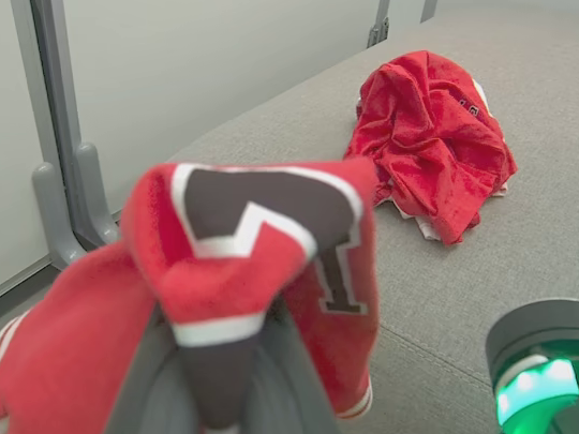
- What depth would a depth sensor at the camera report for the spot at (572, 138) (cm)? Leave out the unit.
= 62.3
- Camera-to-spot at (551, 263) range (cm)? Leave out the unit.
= 45.1
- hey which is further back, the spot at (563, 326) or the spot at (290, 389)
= spot at (563, 326)
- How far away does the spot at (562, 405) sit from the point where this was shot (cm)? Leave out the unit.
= 14.2
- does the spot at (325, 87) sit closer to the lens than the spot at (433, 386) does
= no
